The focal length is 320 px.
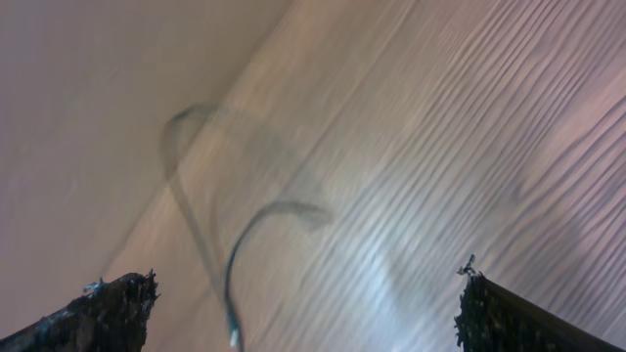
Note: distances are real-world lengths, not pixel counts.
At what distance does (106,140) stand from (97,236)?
0.496 ft

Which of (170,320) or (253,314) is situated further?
(170,320)

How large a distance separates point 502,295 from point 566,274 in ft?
0.865

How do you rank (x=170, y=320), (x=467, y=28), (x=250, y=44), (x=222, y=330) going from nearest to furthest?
(x=467, y=28)
(x=222, y=330)
(x=170, y=320)
(x=250, y=44)

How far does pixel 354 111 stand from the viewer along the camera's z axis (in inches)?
14.99

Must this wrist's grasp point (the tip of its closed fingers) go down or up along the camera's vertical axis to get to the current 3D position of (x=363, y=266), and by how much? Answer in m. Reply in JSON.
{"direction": "down", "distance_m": 0.063}

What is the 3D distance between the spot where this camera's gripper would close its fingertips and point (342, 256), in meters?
0.261

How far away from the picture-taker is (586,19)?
0.308 metres

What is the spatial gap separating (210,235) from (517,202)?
1.162 feet

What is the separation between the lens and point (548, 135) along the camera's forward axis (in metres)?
0.298

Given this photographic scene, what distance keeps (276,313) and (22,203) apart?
308 mm

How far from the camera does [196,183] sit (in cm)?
45.0

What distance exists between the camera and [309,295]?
351 mm

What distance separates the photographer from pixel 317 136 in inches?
15.47

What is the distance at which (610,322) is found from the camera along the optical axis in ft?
0.831

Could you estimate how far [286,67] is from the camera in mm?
436

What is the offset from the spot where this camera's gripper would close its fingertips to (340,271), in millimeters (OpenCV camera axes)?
(33, 71, 250)

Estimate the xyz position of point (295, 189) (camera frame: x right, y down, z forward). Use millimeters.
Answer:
(-17, 18, 387)

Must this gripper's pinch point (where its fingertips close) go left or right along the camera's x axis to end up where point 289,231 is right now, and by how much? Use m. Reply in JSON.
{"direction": "left", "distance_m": 0.025}

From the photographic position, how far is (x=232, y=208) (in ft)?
1.367

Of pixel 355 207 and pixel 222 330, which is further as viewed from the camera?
pixel 222 330

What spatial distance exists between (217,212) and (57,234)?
19.9 cm

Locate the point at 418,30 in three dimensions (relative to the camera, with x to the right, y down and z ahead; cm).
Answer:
(12.8, -17.0, 37.4)

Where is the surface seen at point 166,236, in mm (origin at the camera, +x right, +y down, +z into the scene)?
(-204, 88, 449)

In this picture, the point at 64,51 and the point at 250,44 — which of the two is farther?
the point at 250,44

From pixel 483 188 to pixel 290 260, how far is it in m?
0.219

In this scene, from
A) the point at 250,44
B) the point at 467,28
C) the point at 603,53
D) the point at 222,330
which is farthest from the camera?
the point at 250,44
